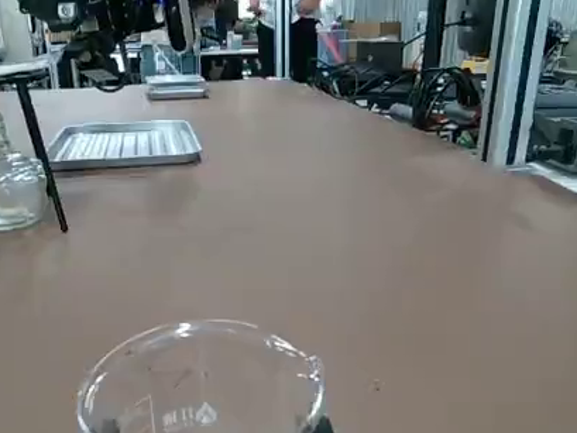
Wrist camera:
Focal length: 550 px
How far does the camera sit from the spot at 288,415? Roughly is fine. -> 16 cm.
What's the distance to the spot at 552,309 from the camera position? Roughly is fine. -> 33 cm.
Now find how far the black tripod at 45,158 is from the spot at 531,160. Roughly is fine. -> 54 cm.
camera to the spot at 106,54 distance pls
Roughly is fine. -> 62 cm.
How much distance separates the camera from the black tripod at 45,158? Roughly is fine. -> 44 cm.
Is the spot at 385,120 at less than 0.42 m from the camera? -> Nope.
